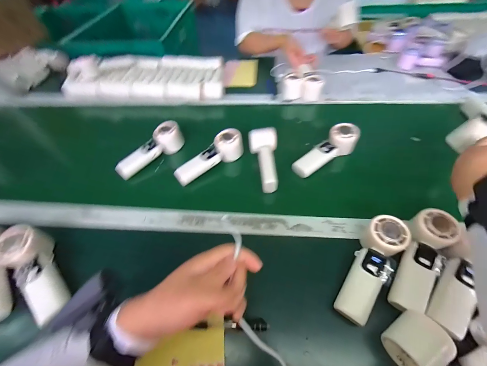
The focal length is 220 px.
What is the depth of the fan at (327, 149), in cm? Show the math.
Edges: (301, 177), (357, 125)
Real span ≈ 16.9 cm
Span in pixels = √((357 - 301)² + (177 - 125)²) = 76 px
Depth = focal length · real span / span in pixels = 220 · 16.9 / 76 = 48.9 cm
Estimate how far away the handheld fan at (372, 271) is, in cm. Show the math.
Edges: (397, 217), (344, 317)
Real span ≈ 17.4 cm
Span in pixels = √((397 - 344)² + (317 - 217)²) = 113 px
Depth = focal length · real span / span in pixels = 220 · 17.4 / 113 = 33.9 cm
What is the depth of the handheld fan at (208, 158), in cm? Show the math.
Edges: (180, 184), (241, 134)
Real span ≈ 18.0 cm
Span in pixels = √((241 - 180)² + (184 - 134)²) = 79 px
Depth = focal length · real span / span in pixels = 220 · 18.0 / 79 = 50.1 cm
